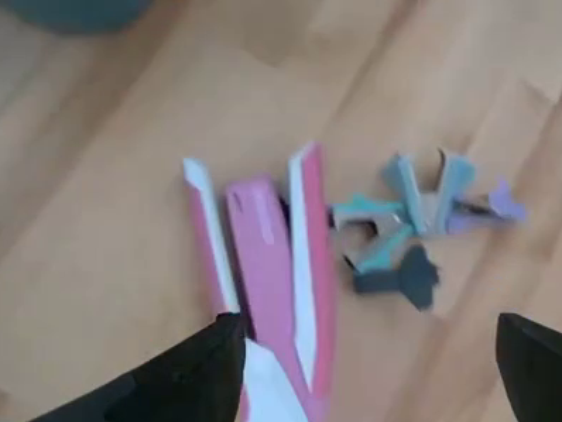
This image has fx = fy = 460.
1. Is the gripper pointing at the pink stapler at pixel 284,258 tightly enough, meaning within 3 centimetres? True or false?
False
2. How much distance separates the camera from the pink stapler at pixel 284,258 in centimeters?
24.2
